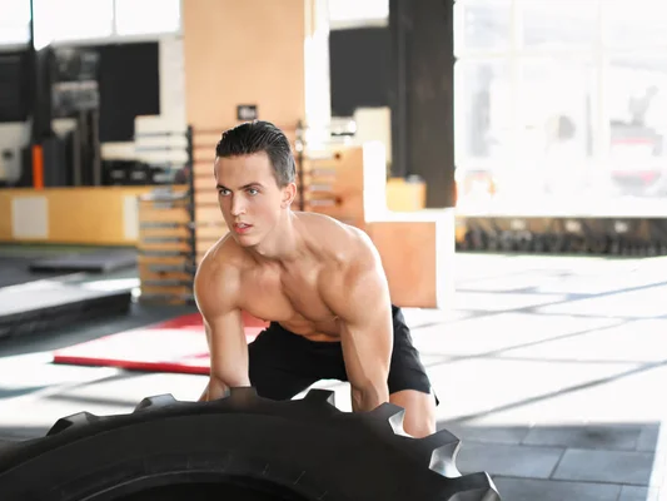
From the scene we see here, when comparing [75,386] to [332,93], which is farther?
[332,93]

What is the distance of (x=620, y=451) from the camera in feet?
10.8

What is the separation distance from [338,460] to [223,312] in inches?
39.5

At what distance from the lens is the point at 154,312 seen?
6.93 m

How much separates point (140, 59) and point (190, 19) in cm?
562

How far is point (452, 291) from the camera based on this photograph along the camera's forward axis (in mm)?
6985

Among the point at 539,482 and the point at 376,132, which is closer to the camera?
the point at 539,482

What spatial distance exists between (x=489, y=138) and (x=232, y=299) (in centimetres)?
1002

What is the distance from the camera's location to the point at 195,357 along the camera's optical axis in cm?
498

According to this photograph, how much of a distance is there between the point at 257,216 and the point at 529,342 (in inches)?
147

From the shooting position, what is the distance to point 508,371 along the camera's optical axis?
4.70m

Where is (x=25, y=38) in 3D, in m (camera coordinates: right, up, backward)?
(-4.33, 2.98, -13.22)

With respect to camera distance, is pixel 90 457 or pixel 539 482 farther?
pixel 539 482

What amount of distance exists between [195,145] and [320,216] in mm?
5082

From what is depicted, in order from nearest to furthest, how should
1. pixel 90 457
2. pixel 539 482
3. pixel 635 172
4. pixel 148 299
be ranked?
pixel 90 457 < pixel 539 482 < pixel 148 299 < pixel 635 172

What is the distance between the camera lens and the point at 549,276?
8435 millimetres

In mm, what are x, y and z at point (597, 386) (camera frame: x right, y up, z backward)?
(1225, -630, -4314)

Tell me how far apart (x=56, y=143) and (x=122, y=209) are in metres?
1.40

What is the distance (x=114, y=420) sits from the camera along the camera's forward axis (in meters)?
1.46

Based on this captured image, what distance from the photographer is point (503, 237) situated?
1102 centimetres

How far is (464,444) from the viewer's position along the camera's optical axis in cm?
344

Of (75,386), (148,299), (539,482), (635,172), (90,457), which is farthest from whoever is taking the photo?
(635,172)

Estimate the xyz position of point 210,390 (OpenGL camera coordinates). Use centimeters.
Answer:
(-29, -33, -223)
